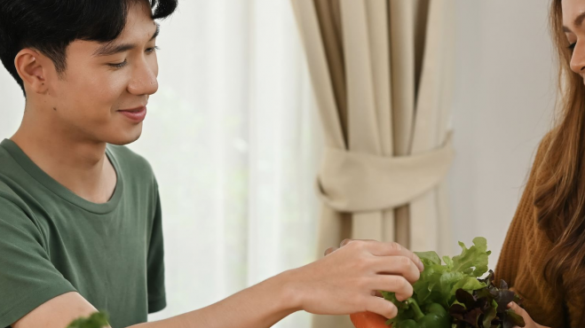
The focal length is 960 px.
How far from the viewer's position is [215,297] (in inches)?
113

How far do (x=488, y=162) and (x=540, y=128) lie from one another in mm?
202

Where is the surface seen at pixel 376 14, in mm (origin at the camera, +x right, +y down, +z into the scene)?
(250, -444, 2847)

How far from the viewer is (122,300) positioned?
1846mm

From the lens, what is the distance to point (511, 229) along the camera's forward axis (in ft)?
6.43

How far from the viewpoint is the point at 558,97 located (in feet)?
6.72

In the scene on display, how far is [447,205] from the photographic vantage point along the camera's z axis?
294cm

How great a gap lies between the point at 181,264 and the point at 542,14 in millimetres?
1373

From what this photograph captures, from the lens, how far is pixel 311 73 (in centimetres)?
282

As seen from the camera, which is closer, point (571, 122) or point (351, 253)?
point (351, 253)

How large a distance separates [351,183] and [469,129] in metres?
0.48

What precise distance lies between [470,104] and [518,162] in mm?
242

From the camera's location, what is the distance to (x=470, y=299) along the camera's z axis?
4.45 ft

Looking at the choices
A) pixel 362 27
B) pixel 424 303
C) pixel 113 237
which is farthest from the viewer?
pixel 362 27

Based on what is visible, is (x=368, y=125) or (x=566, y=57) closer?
(x=566, y=57)

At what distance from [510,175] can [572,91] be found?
119cm

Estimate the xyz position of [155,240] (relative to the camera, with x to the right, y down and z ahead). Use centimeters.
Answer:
(-29, 17, 208)

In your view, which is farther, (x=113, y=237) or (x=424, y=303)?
(x=113, y=237)

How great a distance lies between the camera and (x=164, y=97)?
2844 millimetres

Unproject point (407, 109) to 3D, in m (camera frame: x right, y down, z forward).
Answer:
(0.35, -0.16, 2.88)

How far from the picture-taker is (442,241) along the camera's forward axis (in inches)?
115

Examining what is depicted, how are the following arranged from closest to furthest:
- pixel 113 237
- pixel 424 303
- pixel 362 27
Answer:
1. pixel 424 303
2. pixel 113 237
3. pixel 362 27

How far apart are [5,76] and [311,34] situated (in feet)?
2.91
